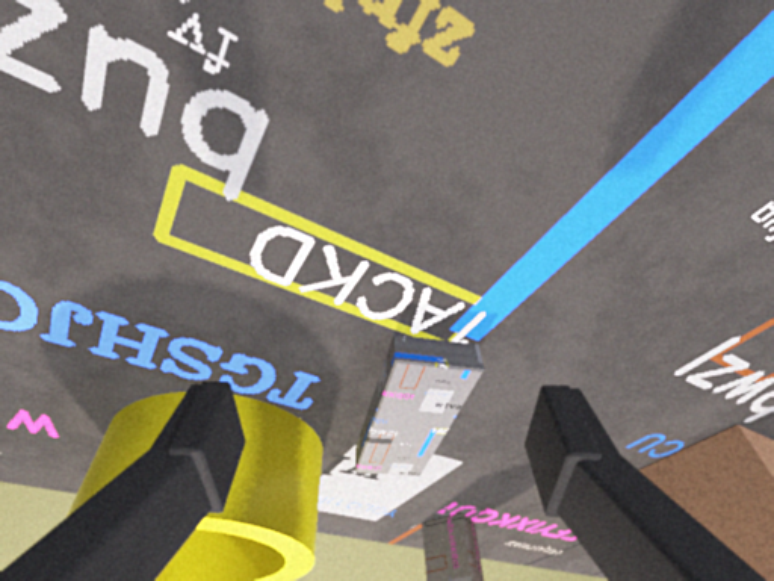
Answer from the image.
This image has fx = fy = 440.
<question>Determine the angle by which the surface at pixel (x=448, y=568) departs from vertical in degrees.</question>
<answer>0 degrees</answer>
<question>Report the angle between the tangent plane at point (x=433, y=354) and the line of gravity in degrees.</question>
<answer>0 degrees</answer>
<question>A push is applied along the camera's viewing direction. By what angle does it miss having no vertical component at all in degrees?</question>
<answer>46 degrees</answer>
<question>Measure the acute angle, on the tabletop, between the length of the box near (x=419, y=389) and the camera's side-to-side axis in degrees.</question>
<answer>78 degrees</answer>
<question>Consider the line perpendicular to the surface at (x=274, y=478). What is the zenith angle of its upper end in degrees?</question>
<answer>90 degrees</answer>
